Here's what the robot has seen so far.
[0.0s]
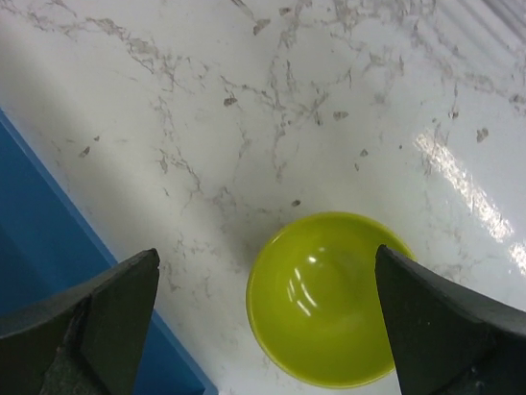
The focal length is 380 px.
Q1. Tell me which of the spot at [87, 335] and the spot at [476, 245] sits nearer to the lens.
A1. The spot at [87, 335].

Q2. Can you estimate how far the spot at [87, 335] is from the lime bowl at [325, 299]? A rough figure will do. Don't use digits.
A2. Twenty centimetres.

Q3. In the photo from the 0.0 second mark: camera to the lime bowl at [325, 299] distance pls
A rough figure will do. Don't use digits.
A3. Twenty-seven centimetres.

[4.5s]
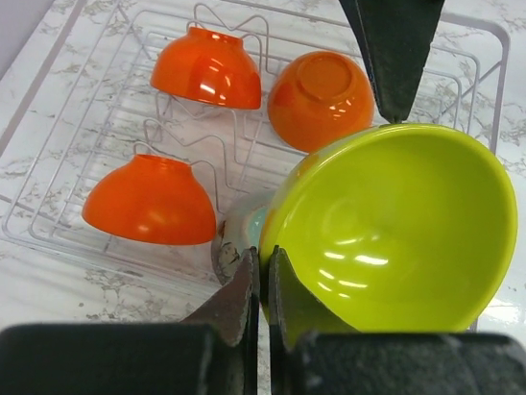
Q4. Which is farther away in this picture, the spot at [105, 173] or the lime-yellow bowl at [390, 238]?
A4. The spot at [105, 173].

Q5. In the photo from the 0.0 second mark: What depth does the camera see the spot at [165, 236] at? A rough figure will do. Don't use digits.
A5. Thirty centimetres.

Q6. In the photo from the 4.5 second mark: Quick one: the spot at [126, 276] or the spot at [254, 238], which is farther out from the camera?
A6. The spot at [126, 276].

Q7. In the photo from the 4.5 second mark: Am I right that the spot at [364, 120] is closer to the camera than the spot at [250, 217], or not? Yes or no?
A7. No.

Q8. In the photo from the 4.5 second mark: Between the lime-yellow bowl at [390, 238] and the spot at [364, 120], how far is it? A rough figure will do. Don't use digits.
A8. Twenty-three centimetres.

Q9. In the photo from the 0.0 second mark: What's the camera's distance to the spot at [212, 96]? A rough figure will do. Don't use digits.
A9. Thirty centimetres.

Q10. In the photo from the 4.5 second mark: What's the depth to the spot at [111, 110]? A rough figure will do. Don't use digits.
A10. Forty-six centimetres.

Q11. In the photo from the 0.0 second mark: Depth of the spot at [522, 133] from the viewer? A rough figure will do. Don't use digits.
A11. Twenty-seven centimetres.

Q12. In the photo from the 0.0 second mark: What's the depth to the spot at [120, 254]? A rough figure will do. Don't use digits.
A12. Thirty-one centimetres.

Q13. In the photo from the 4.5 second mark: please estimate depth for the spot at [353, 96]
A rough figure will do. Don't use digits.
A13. Thirty-seven centimetres.

